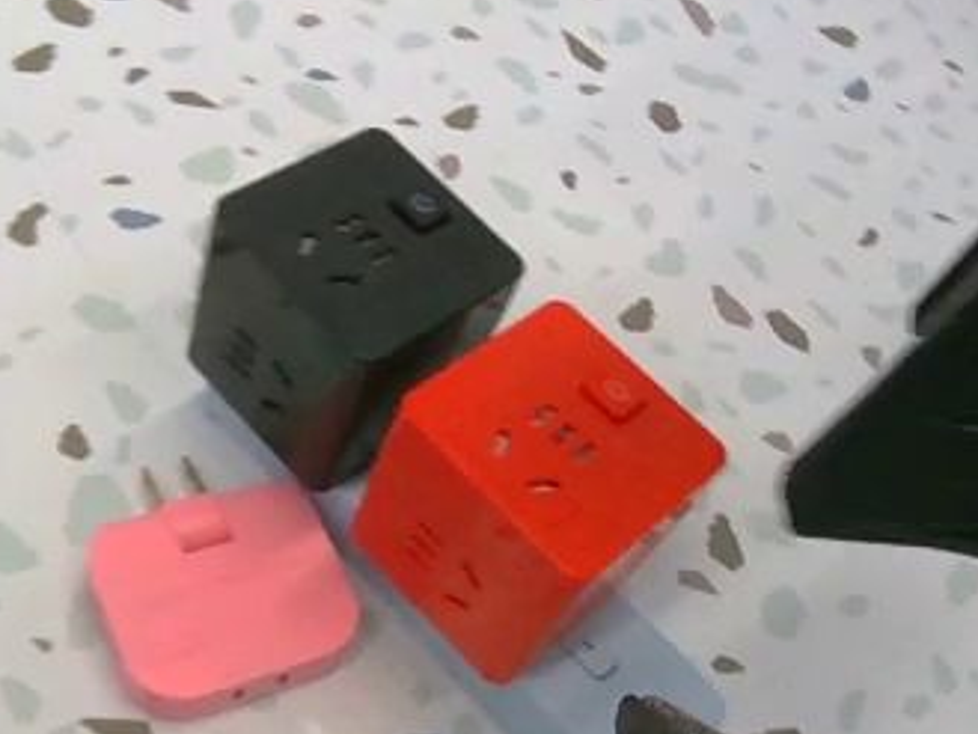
To narrow the gap between the red socket cube located at (536,482) and the pink plug by nudging only the pink plug, which side of the pink plug do you touch, right or left, in the camera's view? left
Trimming the image from the bottom edge upward, which of the red socket cube located at (536,482) or the pink plug stays visible longer? the red socket cube
To get the pink plug more centred, should the arm rotate the camera a bit left? yes
